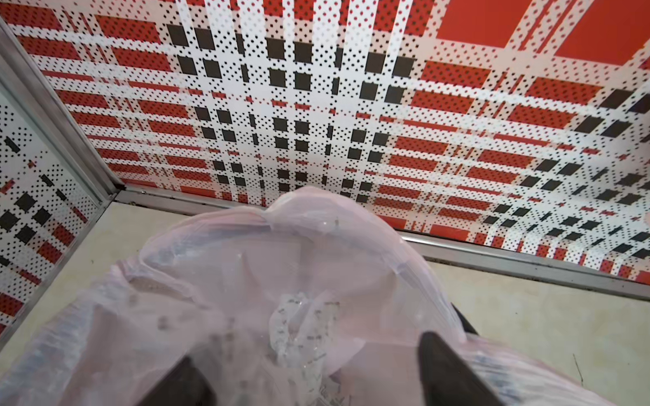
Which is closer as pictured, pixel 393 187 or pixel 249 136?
pixel 249 136

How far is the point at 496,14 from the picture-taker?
9.68 inches

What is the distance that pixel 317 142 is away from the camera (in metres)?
0.400

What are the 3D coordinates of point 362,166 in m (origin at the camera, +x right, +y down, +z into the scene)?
(0.057, -0.053, 0.424)

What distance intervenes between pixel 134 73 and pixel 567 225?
66.7cm

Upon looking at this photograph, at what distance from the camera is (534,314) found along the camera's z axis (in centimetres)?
43.6

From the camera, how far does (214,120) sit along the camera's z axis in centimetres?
38.6

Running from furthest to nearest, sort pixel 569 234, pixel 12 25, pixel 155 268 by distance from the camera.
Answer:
pixel 569 234 → pixel 12 25 → pixel 155 268

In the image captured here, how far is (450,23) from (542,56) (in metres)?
0.096

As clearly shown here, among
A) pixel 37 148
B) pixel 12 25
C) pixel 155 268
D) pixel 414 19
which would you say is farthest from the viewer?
pixel 37 148

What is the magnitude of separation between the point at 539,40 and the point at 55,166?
25.44 inches

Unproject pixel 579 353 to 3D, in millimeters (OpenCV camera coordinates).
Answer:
(359, 199, 411)

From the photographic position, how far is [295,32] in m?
0.281

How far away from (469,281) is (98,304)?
47.4 cm

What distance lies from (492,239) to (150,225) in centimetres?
58.7

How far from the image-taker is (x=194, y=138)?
1.367ft

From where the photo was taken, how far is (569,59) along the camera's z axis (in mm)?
267

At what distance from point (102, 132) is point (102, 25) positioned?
18.2cm

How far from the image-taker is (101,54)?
32.2cm

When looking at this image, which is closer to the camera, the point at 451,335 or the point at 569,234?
the point at 451,335

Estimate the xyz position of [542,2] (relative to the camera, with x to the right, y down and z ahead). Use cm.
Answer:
(18.5, -16.1, 23.5)

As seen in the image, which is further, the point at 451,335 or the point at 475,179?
the point at 475,179

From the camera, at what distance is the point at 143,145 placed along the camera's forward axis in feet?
1.430
